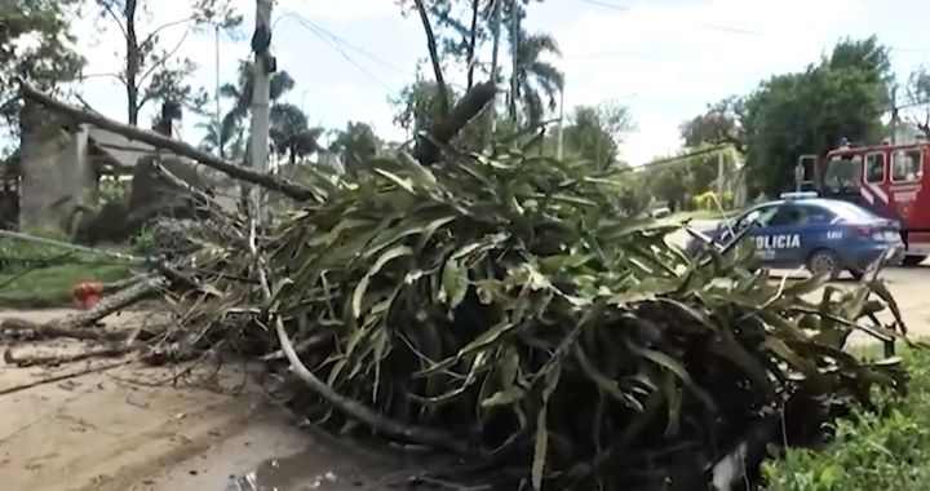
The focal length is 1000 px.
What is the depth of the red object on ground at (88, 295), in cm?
937.5
